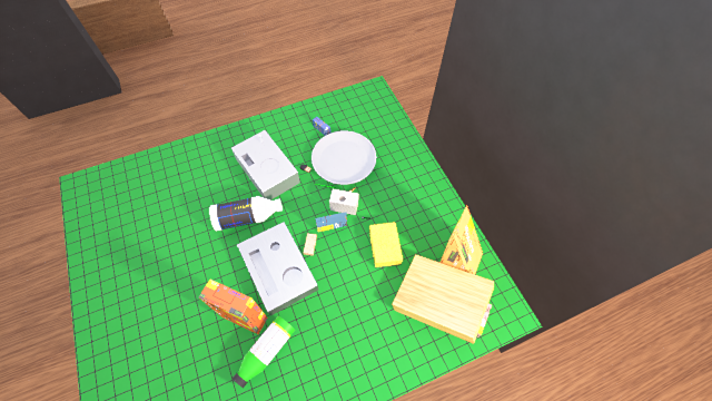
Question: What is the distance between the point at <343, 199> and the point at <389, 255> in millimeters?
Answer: 188

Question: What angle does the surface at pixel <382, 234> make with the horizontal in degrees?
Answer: 0

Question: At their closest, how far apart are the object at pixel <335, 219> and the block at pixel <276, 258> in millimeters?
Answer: 64

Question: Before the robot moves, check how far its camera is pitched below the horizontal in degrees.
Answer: 61

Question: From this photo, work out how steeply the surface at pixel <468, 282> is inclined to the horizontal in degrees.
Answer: 16

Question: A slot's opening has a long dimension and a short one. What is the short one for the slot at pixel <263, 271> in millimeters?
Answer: 25

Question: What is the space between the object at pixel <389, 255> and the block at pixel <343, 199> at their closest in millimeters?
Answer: 57

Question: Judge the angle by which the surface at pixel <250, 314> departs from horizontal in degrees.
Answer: 90

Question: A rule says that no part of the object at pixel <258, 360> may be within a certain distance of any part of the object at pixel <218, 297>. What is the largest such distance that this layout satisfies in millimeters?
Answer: 14

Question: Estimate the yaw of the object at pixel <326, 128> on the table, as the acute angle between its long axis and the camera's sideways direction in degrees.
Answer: 44

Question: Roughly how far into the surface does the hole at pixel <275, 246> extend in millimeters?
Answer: 16

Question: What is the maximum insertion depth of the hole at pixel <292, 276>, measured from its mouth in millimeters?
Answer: 18

